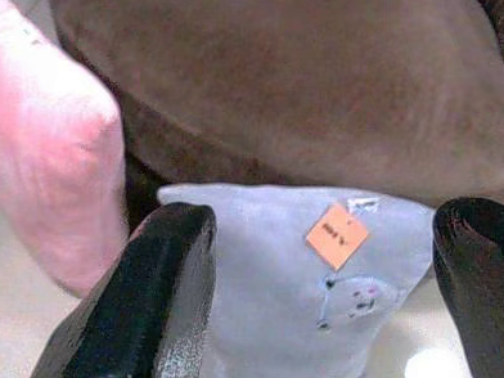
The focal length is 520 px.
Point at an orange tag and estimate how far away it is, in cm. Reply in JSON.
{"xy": [337, 237], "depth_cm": 50.0}
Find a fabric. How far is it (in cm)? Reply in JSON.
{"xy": [50, 121], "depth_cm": 57.4}
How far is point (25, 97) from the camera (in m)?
0.594
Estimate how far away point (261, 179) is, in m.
0.600
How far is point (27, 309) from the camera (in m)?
0.794
